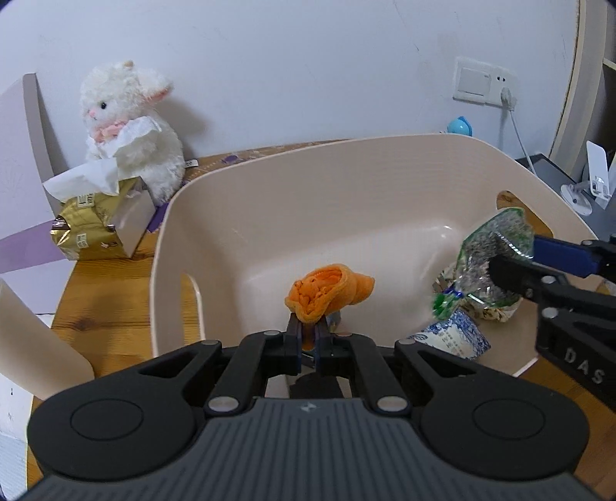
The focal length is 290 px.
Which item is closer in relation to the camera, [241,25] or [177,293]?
[177,293]

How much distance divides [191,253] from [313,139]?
0.374 meters

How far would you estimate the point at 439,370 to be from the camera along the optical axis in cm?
7.9

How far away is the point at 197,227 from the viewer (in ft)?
0.688

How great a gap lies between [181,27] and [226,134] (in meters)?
0.214

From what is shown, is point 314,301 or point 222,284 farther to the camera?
point 222,284

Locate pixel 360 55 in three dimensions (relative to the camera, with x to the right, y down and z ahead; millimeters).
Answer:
(85, -324, 390)

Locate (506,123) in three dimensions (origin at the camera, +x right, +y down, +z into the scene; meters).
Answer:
(0.453, -0.294, 0.496)

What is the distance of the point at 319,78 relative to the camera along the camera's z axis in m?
0.414

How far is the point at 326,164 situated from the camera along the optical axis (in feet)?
0.762

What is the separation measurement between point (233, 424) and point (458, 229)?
31.7cm

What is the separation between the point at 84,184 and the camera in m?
0.275

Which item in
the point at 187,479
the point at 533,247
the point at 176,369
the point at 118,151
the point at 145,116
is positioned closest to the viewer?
the point at 187,479

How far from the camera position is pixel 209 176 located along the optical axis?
201 mm

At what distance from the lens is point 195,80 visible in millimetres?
380

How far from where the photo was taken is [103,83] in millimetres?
265

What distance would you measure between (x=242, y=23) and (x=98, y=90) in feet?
0.769

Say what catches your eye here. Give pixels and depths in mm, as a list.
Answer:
- gold tissue pack [92,227]: 287 mm
- beige basket [168,215]: 170 mm
- white plush bunny [130,126]: 306 mm
- orange cloth [327,290]: 150 mm
- wooden bench [97,308]: 261 mm
